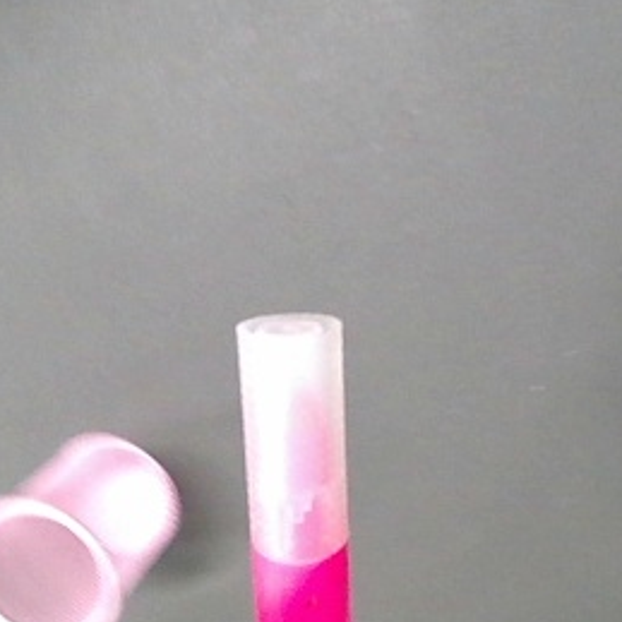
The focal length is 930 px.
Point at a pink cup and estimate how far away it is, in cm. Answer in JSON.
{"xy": [54, 553], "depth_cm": 56.8}
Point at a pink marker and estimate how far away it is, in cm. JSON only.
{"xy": [289, 354], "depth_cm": 13.7}
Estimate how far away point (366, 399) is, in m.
0.537
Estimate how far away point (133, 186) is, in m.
0.522
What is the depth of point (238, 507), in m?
0.579
